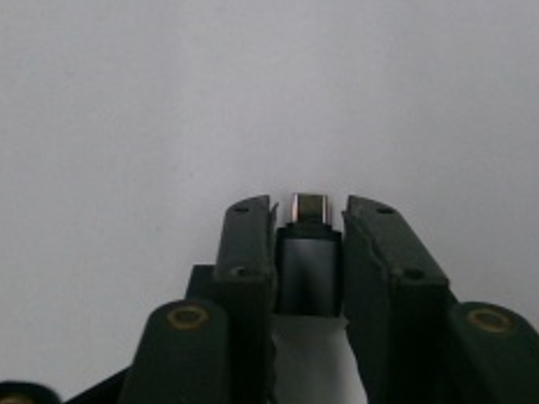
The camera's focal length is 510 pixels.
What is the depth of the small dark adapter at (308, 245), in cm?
9.5
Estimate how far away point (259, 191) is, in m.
0.117
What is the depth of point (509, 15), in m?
0.126
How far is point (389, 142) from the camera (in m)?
0.119
